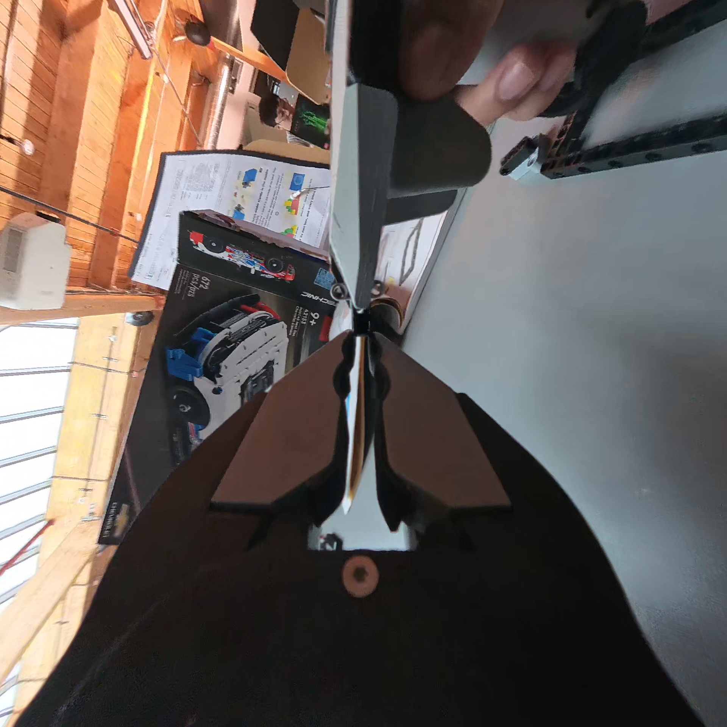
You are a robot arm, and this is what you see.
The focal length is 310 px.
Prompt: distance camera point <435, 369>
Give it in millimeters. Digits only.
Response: 232

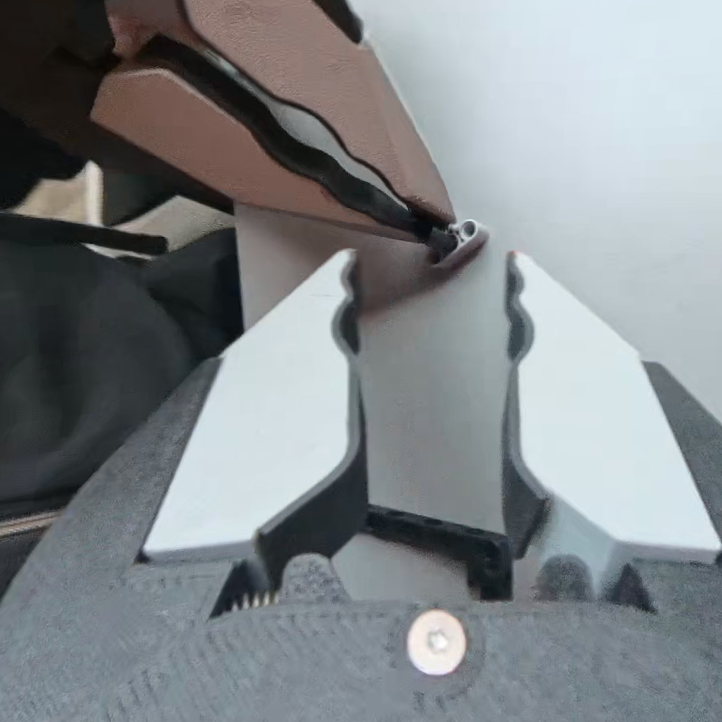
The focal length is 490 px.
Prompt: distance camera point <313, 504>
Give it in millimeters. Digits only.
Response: 72

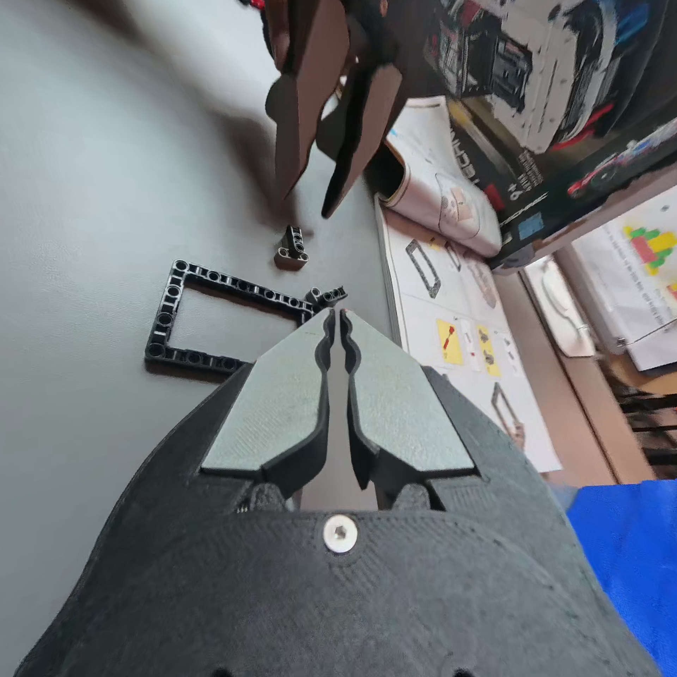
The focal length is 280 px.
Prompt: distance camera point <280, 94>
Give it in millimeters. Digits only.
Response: 162

